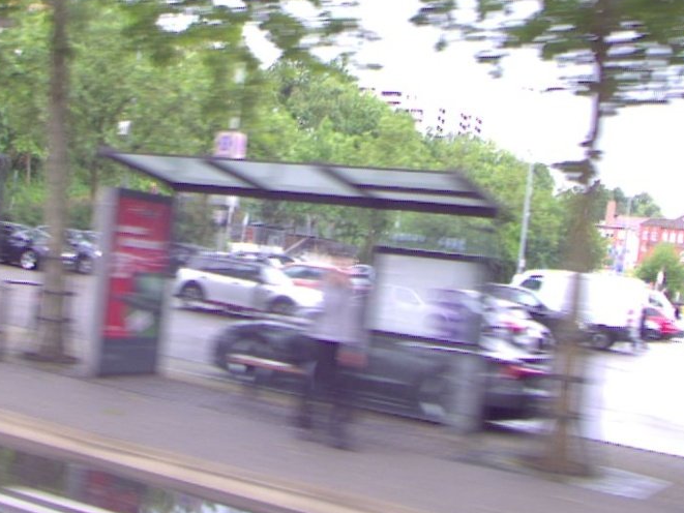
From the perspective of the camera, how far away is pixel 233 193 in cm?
1329

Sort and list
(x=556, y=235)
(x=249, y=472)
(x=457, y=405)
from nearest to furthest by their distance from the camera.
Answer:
(x=249, y=472) → (x=457, y=405) → (x=556, y=235)

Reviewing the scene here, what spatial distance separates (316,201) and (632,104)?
3.91 meters

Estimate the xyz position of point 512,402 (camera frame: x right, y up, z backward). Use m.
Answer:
(2.09, -1.77, -12.97)

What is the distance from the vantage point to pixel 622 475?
10939 mm

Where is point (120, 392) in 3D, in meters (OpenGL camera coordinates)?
(-2.59, -1.52, -11.63)

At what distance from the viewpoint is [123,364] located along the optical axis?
12826 millimetres

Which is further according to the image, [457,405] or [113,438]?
[457,405]

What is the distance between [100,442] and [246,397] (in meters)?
4.86

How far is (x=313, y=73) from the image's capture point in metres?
14.0

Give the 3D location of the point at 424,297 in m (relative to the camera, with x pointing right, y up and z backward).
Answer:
(0.95, -0.47, -12.10)

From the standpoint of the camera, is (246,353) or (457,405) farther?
(246,353)

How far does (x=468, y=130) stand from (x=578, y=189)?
191ft

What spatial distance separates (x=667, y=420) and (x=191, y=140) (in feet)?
97.7

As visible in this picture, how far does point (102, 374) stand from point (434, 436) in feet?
13.5

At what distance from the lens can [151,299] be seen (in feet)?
43.5

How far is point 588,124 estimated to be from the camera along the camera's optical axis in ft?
34.3

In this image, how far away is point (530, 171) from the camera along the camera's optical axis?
76.6 metres

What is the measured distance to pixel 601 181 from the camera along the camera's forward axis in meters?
10.5

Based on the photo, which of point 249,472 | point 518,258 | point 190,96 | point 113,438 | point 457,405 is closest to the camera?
point 249,472

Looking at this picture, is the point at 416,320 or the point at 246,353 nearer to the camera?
the point at 416,320

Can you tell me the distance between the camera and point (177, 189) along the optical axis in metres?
13.7

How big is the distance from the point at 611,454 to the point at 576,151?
149 inches
